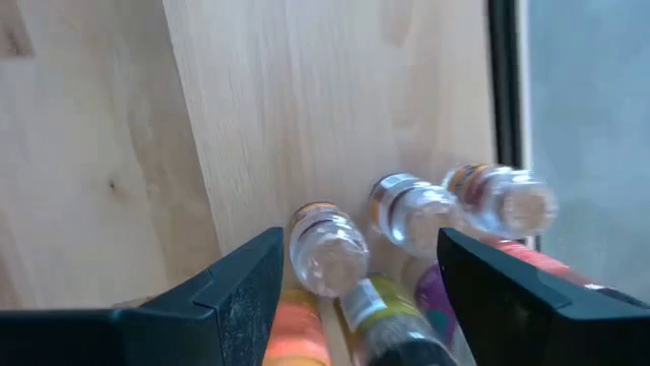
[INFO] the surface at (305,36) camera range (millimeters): 195
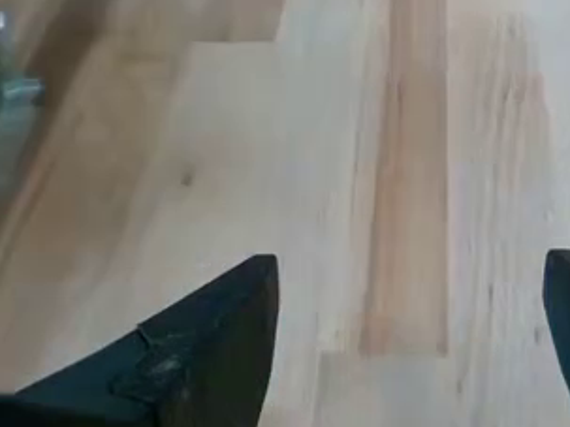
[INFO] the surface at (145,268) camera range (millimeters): 247
